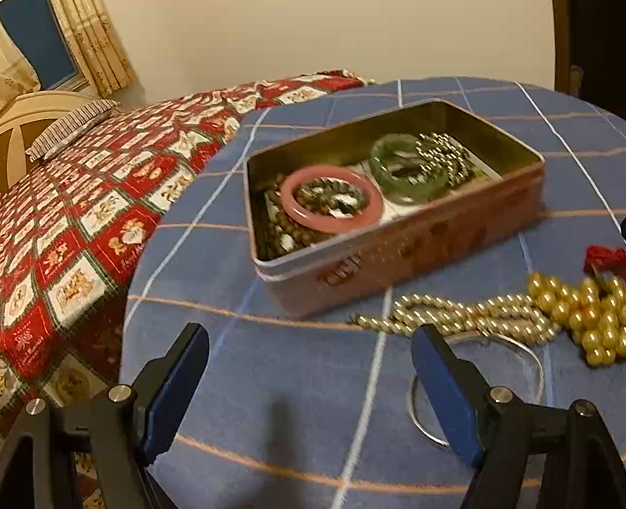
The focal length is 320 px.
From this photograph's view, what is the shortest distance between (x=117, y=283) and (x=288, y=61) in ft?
5.68

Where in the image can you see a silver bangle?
(540, 373)

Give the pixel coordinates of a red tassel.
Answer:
(620, 263)

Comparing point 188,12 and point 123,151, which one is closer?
point 123,151

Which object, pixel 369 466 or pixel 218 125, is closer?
pixel 369 466

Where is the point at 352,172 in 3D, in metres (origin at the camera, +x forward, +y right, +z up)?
(0.268, 0.034, 0.070)

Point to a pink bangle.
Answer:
(332, 201)

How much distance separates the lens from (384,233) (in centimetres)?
17.0

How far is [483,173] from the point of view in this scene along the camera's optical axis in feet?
0.80

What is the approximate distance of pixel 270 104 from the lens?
0.53 meters

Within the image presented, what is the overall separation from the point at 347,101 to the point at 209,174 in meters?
0.22

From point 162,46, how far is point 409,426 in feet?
8.99

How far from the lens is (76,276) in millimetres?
318

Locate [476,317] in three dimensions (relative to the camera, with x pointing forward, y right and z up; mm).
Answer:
(157, 89, -35)

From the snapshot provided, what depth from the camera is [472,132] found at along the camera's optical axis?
0.25m

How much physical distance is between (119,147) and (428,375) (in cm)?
91.8

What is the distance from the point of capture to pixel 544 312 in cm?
14.2

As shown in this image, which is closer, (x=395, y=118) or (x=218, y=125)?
(x=395, y=118)

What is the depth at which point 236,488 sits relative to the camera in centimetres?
11.6

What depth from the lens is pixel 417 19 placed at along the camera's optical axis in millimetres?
1073

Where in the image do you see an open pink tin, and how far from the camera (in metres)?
[410,248], 0.180 metres

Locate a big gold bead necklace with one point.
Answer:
[589,316]

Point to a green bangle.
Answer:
(405, 166)
